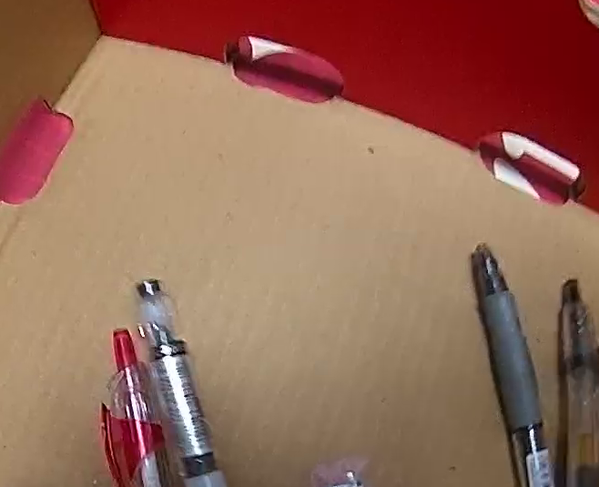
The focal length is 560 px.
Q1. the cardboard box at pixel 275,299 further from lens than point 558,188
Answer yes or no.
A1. No

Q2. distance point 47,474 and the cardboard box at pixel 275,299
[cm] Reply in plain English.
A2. The vector from point 47,474 to the cardboard box at pixel 275,299 has a length of 8.5 centimetres.

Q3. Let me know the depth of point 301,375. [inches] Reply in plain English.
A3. In this image, the depth of point 301,375 is roughly 6.2 inches.

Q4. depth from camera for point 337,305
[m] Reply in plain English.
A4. The distance between the lens and point 337,305 is 0.167 metres.

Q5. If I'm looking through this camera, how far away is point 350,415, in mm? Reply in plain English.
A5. Relative to the camera, point 350,415 sits at a depth of 154 millimetres.

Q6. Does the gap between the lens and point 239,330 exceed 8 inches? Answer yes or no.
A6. No

